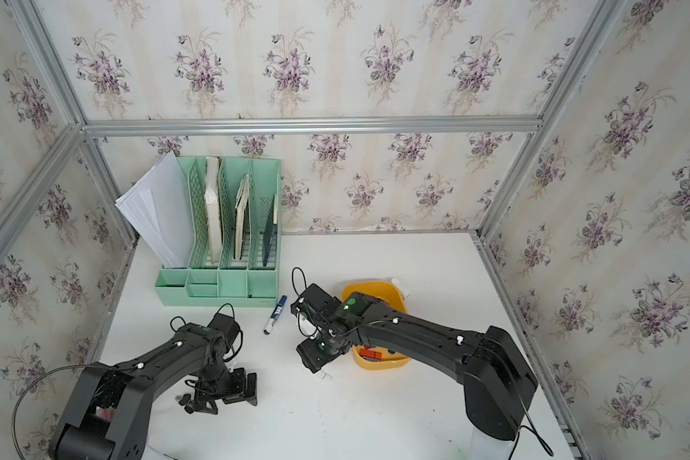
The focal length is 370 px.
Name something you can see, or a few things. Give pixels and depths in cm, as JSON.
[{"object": "white slider usb drive", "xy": [292, 414], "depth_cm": 85.9}, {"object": "beige notebook in organizer", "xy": [243, 194], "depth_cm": 103.0}, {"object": "white book in organizer", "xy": [213, 192], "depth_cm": 94.5}, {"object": "white paper stack", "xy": [159, 205], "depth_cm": 97.1}, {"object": "green desk file organizer", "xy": [234, 261], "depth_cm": 115.0}]
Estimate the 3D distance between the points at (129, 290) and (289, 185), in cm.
57.7
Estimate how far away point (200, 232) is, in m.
1.12
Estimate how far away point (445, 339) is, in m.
0.52
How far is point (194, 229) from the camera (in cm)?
108.0
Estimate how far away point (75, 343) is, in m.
0.97
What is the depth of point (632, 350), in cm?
75.1
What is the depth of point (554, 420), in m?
0.86
